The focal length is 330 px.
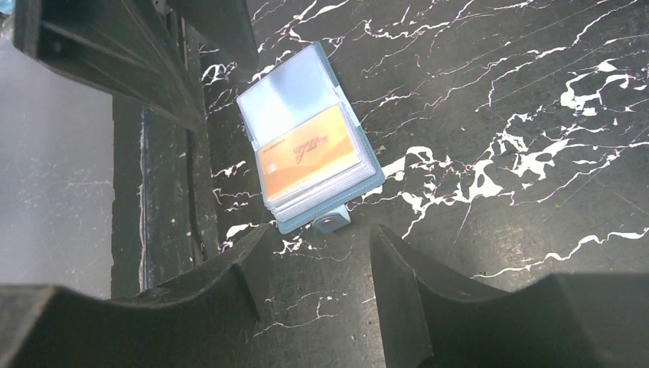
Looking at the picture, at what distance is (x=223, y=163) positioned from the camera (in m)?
0.350

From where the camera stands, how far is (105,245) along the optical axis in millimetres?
393

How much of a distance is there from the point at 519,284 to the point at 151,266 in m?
0.347

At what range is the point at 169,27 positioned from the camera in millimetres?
446

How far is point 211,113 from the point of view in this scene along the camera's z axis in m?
0.378

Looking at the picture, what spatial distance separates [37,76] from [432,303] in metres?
0.798

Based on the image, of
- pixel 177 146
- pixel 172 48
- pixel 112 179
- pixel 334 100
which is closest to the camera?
pixel 172 48

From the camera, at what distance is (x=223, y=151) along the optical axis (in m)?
0.354

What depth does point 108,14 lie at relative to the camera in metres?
0.151

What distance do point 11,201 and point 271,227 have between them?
0.502 metres

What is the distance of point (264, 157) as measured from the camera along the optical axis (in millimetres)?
304

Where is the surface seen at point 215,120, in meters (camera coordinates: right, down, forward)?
(-0.123, -0.075, 0.372)

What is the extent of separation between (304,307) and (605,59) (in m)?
0.284

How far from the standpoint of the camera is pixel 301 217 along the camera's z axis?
11.20 inches

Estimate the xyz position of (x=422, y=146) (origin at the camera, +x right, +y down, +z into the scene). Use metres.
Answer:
(0.077, -0.032, 0.264)

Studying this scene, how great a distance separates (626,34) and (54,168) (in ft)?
2.204

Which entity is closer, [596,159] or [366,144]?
[596,159]

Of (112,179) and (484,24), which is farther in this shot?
(112,179)

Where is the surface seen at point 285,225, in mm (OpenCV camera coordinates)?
(-35, 33, 291)

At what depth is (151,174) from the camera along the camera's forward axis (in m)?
0.396

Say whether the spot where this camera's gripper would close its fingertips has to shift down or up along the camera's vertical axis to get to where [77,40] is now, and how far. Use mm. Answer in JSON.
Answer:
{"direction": "up", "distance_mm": 87}

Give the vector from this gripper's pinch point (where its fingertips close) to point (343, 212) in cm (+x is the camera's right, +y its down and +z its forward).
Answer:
(1.7, 0.2, 12.4)

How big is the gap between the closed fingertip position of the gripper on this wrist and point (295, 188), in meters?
0.131

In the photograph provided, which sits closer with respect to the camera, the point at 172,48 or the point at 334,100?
the point at 172,48

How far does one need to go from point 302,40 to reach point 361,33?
0.218ft

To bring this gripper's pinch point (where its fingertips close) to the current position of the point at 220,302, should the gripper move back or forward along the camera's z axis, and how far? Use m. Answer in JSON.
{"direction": "back", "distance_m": 0.075}

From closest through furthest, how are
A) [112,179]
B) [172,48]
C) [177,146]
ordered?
[172,48] → [177,146] → [112,179]
